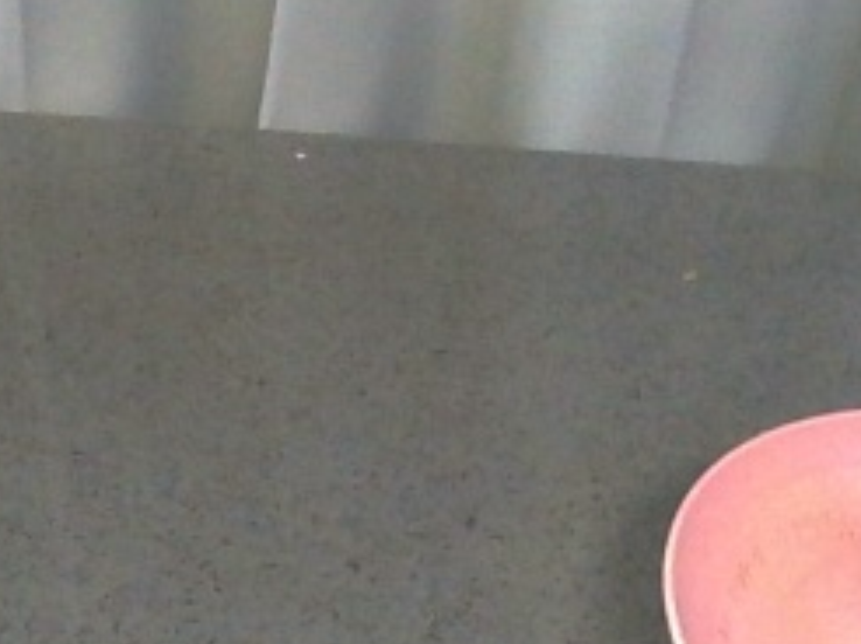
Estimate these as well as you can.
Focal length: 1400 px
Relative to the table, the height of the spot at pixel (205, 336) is 0.0 cm.
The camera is 30.5 cm above the table.
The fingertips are 23.4 cm off the table.
